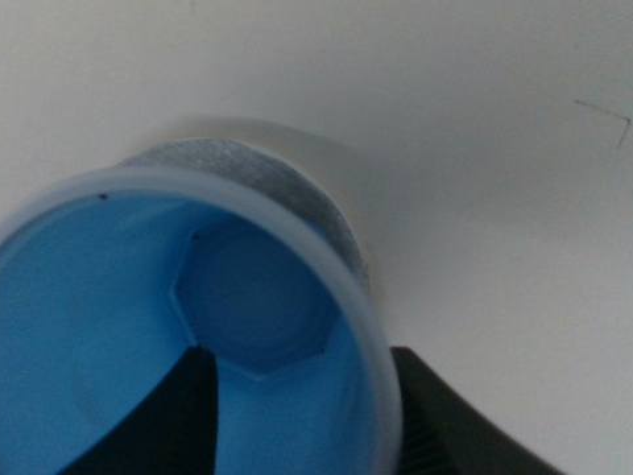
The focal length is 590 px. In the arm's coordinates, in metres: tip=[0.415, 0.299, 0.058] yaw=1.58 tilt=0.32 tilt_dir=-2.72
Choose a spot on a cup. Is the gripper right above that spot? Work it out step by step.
Cup: at (78, 329)
Spot straight below the gripper: (303, 353)
Offset right in the image ≈ -0.050 m
Offset up in the image ≈ 0.011 m
Image right, in the arm's axes = (cos(yaw), sin(yaw)) = (cos(1.58), sin(1.58)) = (-0.009, 1.000)
Image up, in the arm's axes = (-sin(yaw), cos(yaw)) = (-1.000, -0.009)
Move = offset right * image right + offset up * image up = -0.050 * (-0.009, 1.000) + 0.011 * (-1.000, -0.009) = (-0.011, -0.050) m
New position = tip + move = (0.415, 0.299) + (-0.011, -0.050) = (0.404, 0.249) m
Length of the move = sqrt((-0.011)^2 + (-0.050)^2) = 0.051 m
Lined up (within 0.02 m)? 0.051 >= 0.02, so no
